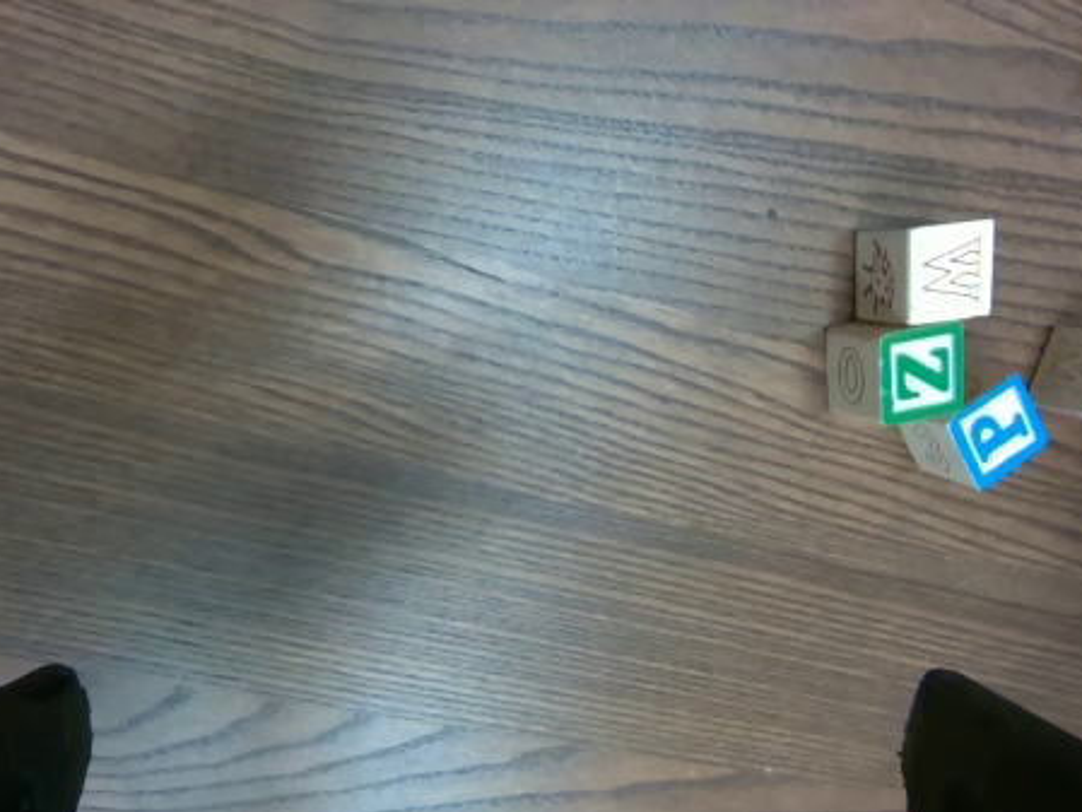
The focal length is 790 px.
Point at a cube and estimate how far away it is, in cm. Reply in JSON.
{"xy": [924, 266], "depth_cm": 24.3}
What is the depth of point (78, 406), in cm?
24.0
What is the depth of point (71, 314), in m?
0.23
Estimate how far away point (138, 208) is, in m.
0.23
